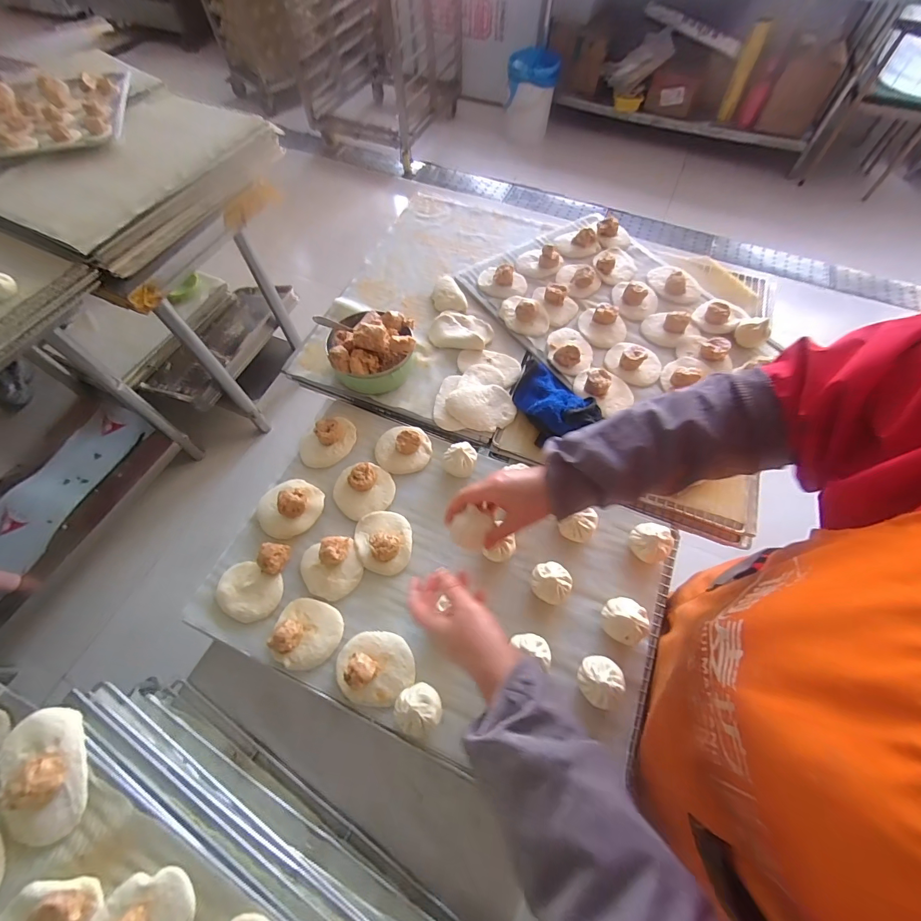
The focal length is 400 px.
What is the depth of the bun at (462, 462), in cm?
62.3
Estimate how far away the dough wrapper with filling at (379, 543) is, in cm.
57.6
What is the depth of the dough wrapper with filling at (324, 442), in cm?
64.8
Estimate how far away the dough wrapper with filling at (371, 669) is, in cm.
49.4
